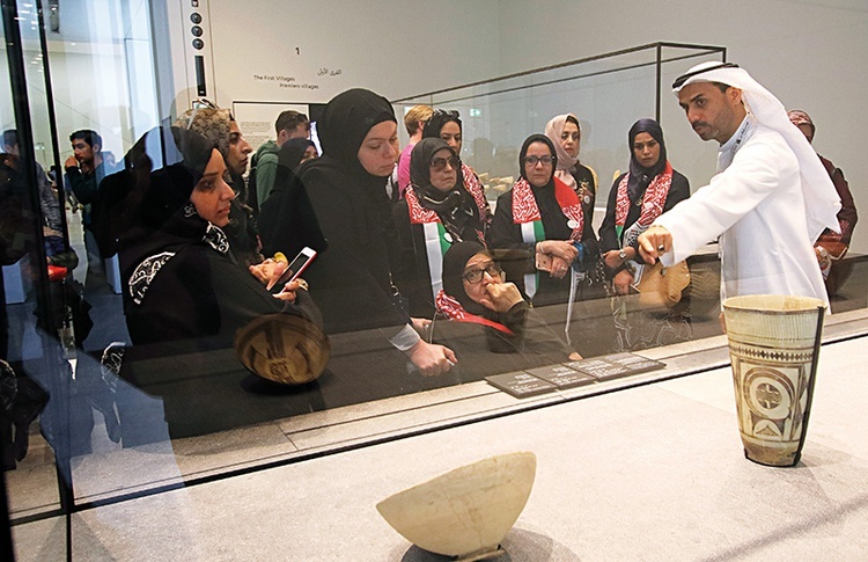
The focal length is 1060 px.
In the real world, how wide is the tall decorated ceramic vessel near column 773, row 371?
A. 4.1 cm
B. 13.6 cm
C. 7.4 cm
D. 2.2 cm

B

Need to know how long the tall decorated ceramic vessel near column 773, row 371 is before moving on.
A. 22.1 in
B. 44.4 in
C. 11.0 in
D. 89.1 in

C

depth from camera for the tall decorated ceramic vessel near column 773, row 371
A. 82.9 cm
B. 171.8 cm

B

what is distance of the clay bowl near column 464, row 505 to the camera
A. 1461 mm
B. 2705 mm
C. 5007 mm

A

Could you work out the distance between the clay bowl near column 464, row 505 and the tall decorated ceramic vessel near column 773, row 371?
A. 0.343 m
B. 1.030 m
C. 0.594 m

C

